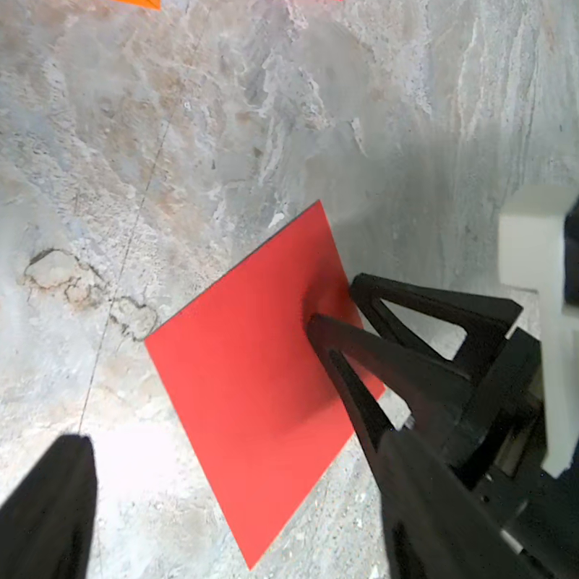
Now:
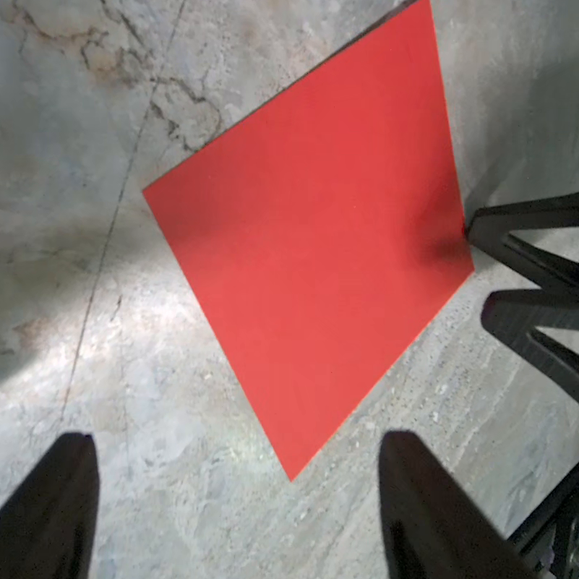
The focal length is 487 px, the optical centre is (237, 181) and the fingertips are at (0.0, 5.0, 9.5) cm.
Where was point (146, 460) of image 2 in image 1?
out of view
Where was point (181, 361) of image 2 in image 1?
[139, 496]
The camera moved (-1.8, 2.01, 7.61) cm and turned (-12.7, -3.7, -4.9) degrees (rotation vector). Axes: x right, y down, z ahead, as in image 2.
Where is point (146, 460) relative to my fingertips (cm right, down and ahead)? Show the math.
In image 1: out of view, so can't triangulate
Estimated depth ≈ 14.1 cm
Right of the camera ≈ -2.6 cm
Down from the camera ≈ 7.6 cm
Offset = (right, down, depth) - fingertips = (-2.6, 7.6, 14.1) - (0.0, 5.0, 9.5) = (-2.6, 2.6, 4.6) cm
Between the fingers? no
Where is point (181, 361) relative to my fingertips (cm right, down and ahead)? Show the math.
In image 1: (139, 496)
Lens distortion: small
Without the rotation = (139, 496) rotated by (12.7, 3.7, 4.9) degrees = (161, 351)
Shift in x = 161 - 181 = -20 px
Pixels from centre = 161 - 237 = -76 px
Depth = (focal length * move right - pixels from centre * move ahead) / shift = (487 * (-1.8) - (-76) * 7.61) / (-20) = (-876.6 - (-578.36)) / (-20) = -298.24 / (-20) = 14.9 cm
Right of the camera ≈ -1.7 cm
Down from the camera ≈ 5.2 cm
Offset = (right, down, depth) - fingertips = (-1.7, 5.2, 14.9) - (0.0, 5.0, 9.5) = (-1.7, 0.2, 5.4) cm
Between the fingers? no
